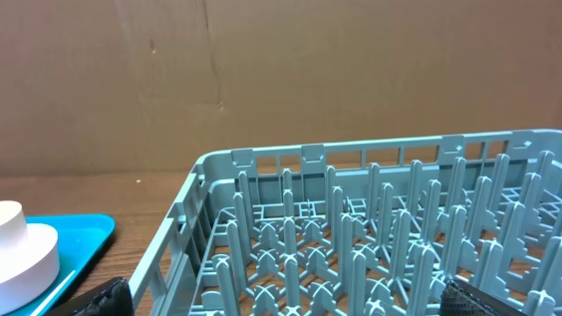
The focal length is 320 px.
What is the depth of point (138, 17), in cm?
52.8
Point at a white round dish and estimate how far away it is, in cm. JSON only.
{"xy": [5, 263], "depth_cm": 32.1}
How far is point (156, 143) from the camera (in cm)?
62.8
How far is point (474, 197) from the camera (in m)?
0.359
